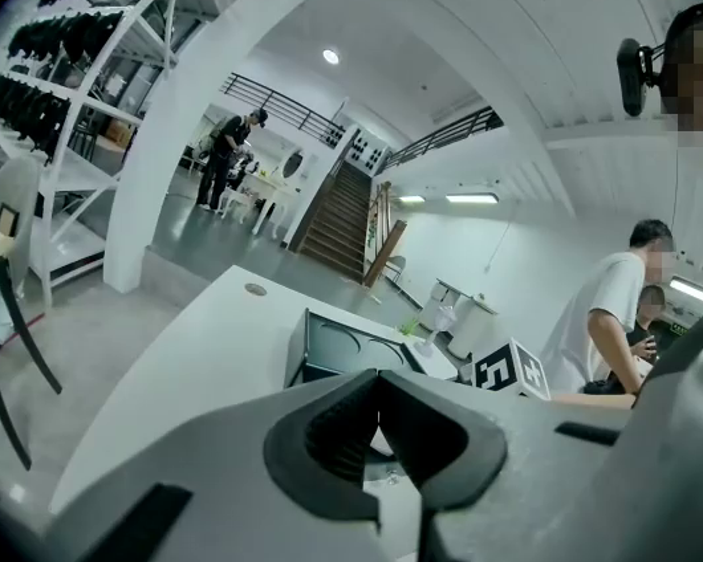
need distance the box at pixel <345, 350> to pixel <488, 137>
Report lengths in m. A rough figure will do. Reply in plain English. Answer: They're about 3.0 m apart.
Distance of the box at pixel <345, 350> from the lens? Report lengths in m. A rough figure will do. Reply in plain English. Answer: The camera is 0.3 m from the box at pixel <345, 350>.
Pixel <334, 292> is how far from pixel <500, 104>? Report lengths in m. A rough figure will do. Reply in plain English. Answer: Roughly 2.6 m.
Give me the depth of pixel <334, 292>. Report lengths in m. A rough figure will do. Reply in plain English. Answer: 2.4 m from the camera.
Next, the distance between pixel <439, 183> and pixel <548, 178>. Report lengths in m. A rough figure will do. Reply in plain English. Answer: Somewhere around 2.3 m.
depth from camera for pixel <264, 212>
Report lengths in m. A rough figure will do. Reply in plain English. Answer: It's 2.7 m away.
